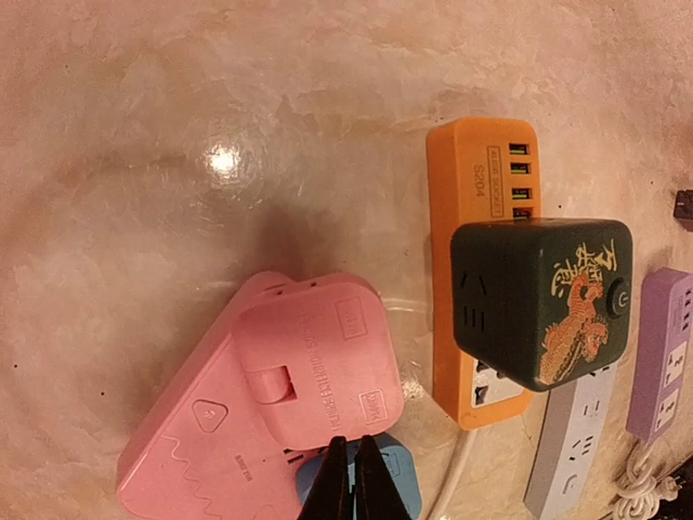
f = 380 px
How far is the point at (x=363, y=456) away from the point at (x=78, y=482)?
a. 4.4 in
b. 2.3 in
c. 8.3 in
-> c.
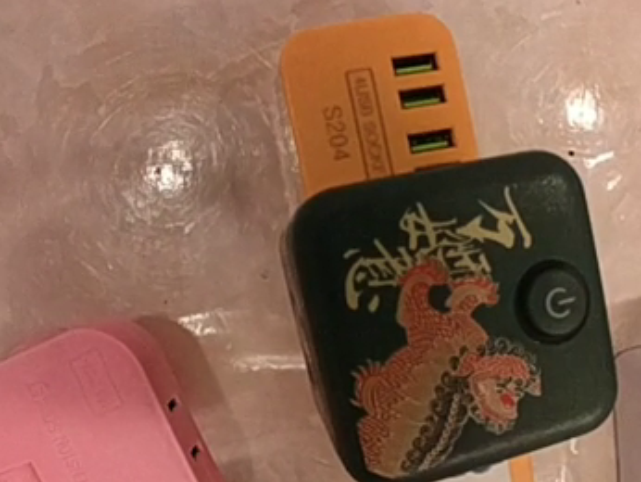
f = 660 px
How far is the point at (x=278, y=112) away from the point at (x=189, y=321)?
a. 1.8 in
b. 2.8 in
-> b.
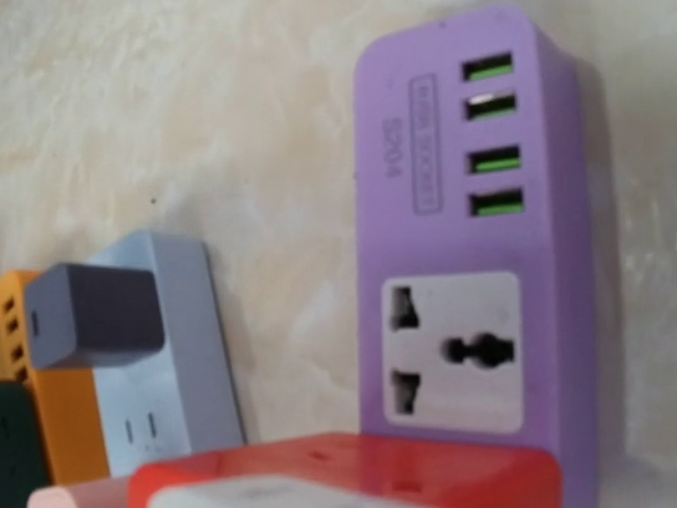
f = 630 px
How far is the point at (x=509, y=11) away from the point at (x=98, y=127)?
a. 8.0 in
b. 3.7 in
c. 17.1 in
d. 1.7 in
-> a.
